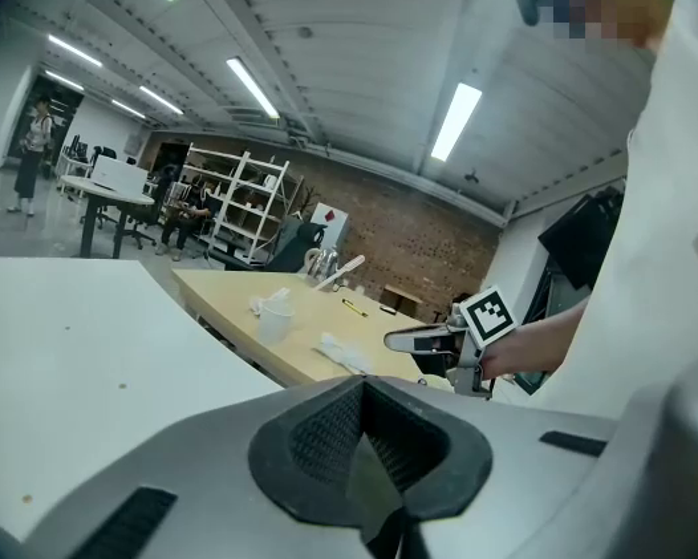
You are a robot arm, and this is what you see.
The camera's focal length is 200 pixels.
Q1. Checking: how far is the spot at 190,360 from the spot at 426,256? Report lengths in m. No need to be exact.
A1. about 3.59 m

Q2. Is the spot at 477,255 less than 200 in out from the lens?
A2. yes

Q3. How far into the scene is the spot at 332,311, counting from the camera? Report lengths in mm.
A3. about 757 mm

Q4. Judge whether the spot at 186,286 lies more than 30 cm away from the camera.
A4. yes

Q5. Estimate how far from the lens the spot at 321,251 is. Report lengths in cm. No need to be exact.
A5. about 104 cm

